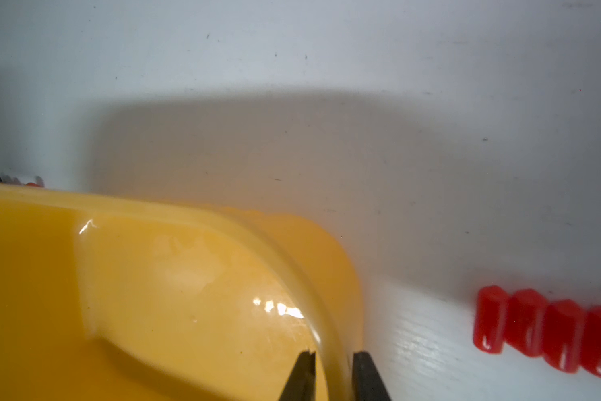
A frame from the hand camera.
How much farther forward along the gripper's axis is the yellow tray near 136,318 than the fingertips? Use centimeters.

7.5 cm

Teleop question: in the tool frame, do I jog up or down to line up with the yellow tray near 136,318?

down

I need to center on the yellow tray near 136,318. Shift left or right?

left

